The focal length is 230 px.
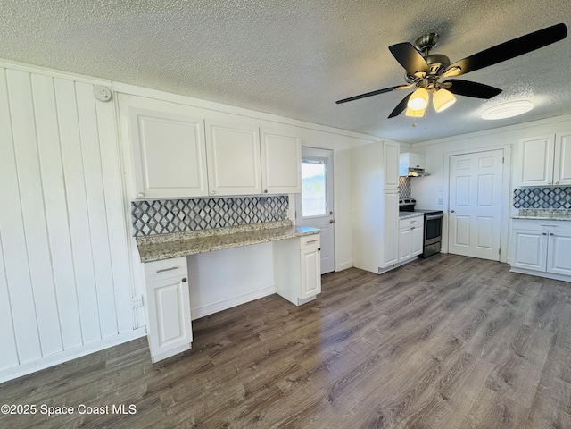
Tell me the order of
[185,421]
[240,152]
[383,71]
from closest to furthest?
[185,421]
[383,71]
[240,152]

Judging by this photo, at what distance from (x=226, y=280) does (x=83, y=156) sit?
1832 millimetres

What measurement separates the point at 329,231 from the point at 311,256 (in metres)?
1.12

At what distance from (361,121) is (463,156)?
257 cm

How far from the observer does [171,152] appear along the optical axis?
80.0 inches

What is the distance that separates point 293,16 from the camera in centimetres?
137

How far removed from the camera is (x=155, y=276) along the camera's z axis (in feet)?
5.92

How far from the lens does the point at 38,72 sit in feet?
5.90

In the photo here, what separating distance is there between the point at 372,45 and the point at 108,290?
3021mm

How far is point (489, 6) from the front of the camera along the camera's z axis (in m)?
1.32

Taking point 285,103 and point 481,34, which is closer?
point 481,34

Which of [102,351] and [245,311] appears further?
[245,311]

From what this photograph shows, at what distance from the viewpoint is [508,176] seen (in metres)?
3.96

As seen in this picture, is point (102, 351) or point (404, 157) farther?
point (404, 157)

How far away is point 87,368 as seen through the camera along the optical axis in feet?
6.14

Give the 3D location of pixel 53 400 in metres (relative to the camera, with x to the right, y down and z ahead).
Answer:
(-1.61, 1.29, 1.58)

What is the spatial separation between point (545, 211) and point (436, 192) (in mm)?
1588

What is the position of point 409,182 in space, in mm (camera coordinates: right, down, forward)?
(2857, -732, 5262)

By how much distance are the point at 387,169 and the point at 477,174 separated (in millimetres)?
2117

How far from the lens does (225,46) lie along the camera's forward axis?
1.64 m

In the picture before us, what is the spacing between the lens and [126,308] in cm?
221

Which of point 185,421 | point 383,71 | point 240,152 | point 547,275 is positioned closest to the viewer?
point 185,421

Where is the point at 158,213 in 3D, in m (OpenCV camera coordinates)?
(-1.28, -0.01, 2.29)
